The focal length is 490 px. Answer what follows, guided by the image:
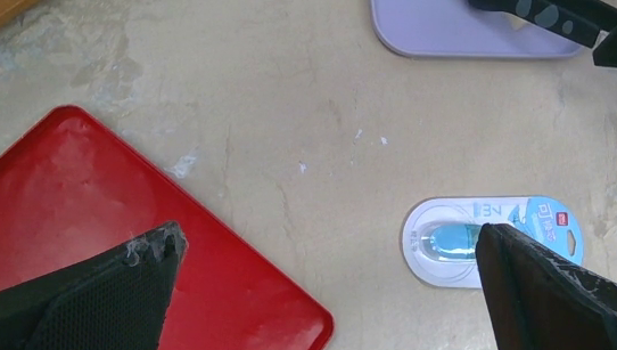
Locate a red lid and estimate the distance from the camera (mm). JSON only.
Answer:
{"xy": [104, 203], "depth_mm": 354}

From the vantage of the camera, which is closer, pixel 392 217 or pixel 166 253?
pixel 166 253

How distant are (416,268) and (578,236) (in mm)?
158

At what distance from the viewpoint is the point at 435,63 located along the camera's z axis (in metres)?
0.420

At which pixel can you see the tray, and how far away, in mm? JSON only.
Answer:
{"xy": [434, 22], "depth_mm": 425}

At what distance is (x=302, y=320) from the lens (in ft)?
1.181

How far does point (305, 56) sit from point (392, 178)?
12.2cm

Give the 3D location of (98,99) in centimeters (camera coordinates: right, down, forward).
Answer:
(-15.0, -5.5, 36.8)

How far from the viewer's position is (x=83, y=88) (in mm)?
368

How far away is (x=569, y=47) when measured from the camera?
1.456 ft

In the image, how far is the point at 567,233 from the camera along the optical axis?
0.407 m

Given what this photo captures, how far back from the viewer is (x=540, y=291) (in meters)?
0.108

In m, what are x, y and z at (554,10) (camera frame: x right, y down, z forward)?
(0.200, -0.133, 0.370)

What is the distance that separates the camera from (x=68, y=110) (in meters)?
0.357

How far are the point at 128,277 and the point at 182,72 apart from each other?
0.287m

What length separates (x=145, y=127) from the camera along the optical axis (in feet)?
1.214

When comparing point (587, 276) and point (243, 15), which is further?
point (243, 15)

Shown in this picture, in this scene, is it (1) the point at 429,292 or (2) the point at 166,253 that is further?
(1) the point at 429,292

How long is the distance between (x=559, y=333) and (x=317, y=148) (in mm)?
298
